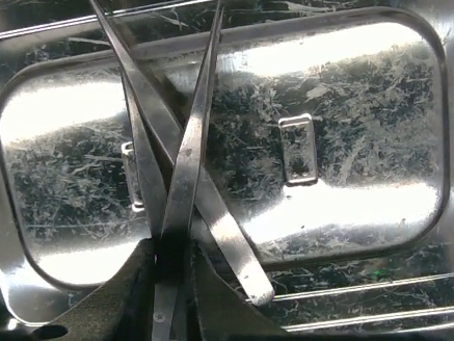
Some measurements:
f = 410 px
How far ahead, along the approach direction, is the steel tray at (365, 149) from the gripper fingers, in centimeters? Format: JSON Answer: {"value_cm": 2.8}
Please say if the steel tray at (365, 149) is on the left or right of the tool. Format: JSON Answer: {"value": "right"}
